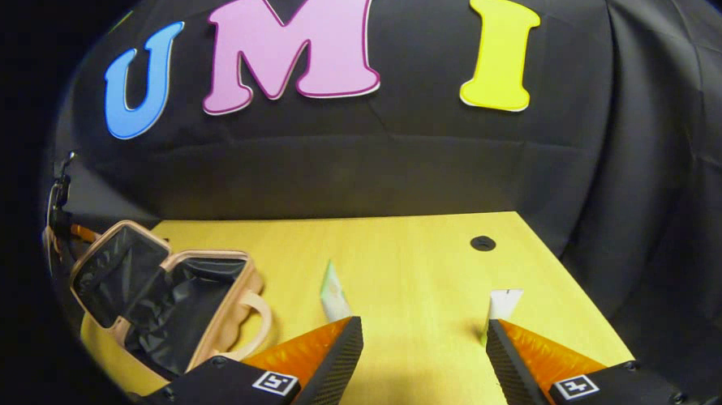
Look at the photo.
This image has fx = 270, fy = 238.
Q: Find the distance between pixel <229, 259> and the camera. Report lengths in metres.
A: Around 0.426 m.
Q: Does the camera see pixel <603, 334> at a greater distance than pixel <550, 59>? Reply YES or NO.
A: NO.
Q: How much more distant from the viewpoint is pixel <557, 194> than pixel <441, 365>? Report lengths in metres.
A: Around 0.305 m.
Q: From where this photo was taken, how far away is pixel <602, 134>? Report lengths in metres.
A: Around 0.447 m.
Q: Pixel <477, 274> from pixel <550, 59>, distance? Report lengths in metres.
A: Around 0.551 m.
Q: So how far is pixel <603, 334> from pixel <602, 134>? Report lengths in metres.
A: Around 0.586 m.
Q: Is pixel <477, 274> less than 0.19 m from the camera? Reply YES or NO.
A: NO.
